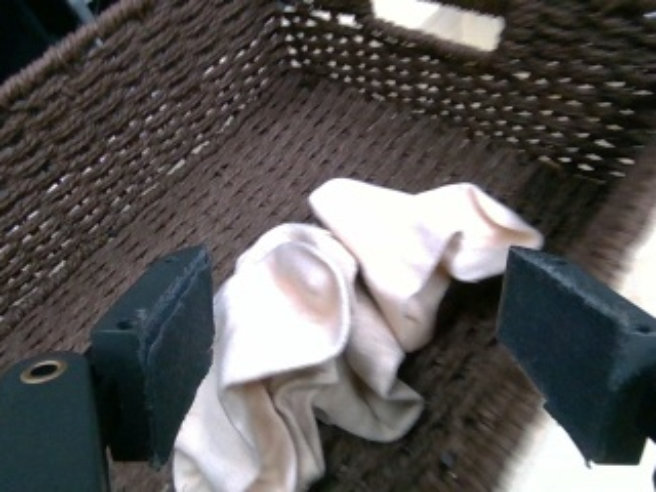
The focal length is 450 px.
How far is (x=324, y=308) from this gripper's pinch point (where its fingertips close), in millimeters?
91

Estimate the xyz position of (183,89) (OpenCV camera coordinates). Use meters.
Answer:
(-0.095, -0.103, 0.289)

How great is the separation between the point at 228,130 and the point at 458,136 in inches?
6.54

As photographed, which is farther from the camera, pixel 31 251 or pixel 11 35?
pixel 11 35

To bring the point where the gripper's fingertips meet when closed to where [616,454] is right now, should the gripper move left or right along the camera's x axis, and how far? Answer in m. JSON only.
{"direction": "right", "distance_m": 0.040}

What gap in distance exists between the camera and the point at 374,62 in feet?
0.971

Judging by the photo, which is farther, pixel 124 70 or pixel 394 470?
pixel 124 70

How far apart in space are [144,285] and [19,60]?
1.425 m

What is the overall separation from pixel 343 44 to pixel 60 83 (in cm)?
17.4

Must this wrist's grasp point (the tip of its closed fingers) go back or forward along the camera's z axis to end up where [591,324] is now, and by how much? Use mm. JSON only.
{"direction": "back", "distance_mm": 38}

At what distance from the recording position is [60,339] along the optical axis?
26.7 centimetres

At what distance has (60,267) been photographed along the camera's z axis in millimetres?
289

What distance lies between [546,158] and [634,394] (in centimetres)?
23.1

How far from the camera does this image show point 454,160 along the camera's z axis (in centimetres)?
28.8

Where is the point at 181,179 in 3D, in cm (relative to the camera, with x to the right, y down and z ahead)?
(-10.6, -4.8, 32.0)

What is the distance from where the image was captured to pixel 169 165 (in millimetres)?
316

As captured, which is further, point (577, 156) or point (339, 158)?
point (339, 158)

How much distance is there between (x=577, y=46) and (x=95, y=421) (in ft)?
0.782

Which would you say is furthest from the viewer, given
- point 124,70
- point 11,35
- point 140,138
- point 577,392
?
point 11,35

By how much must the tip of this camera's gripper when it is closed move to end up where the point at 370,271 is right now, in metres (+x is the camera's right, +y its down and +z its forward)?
(0.014, 0.005, 0.109)

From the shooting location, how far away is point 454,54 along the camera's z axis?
252 millimetres

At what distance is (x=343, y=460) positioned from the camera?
0.214 meters

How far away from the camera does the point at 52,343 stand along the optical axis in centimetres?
26.7

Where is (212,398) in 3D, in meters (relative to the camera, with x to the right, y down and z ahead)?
(-0.052, 0.069, 0.198)

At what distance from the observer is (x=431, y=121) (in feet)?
1.005

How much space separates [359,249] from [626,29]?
0.489ft

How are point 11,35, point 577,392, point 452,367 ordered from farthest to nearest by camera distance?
point 11,35 > point 452,367 > point 577,392
